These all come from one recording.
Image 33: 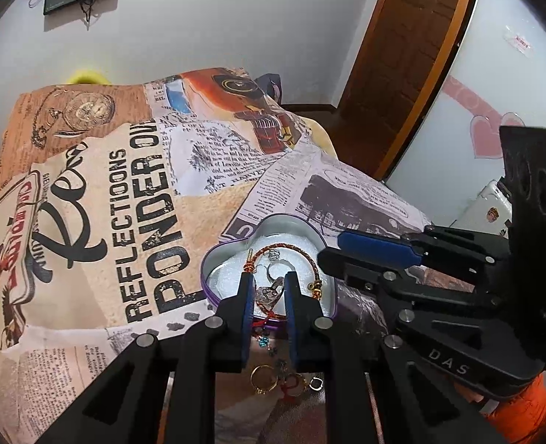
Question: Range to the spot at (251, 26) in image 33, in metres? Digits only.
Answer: 1.026

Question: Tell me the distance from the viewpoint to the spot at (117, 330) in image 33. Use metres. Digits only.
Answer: 0.130

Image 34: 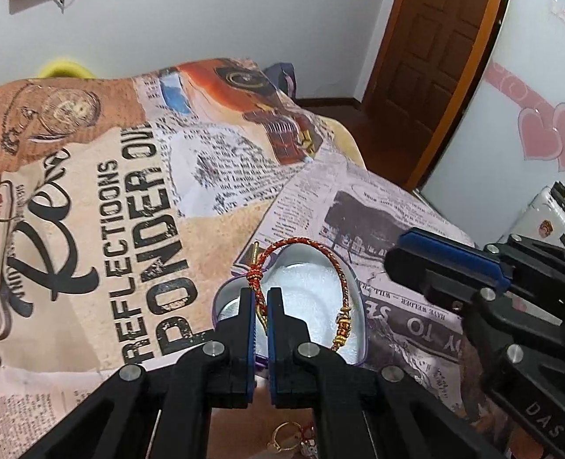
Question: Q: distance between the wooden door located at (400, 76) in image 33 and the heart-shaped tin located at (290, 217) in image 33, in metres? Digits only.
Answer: 1.881

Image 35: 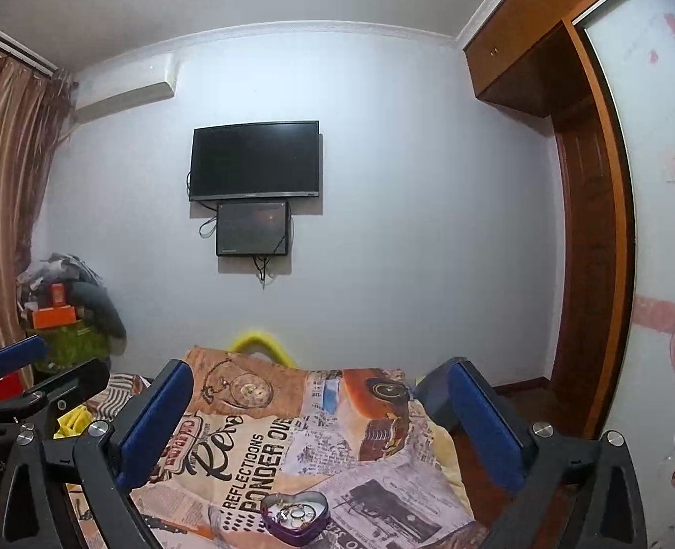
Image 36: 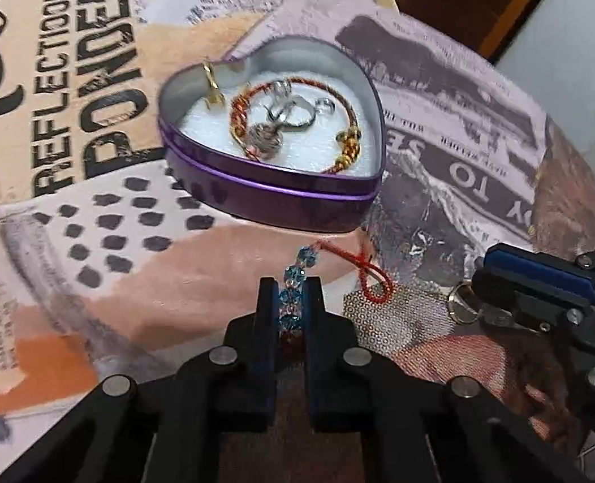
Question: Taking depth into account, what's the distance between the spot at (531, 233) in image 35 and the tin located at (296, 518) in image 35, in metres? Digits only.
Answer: 2.083

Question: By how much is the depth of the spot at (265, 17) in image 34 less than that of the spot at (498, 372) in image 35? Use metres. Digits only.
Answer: 0.667

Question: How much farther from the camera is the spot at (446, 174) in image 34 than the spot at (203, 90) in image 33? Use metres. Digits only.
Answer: 0.543

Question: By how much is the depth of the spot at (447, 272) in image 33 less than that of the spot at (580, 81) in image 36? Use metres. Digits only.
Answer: 0.603

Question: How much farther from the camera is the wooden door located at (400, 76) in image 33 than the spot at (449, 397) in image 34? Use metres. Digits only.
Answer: 1.161

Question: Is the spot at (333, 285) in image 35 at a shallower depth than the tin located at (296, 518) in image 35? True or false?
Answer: false

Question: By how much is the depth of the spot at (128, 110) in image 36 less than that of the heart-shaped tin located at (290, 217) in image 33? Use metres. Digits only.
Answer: 0.035

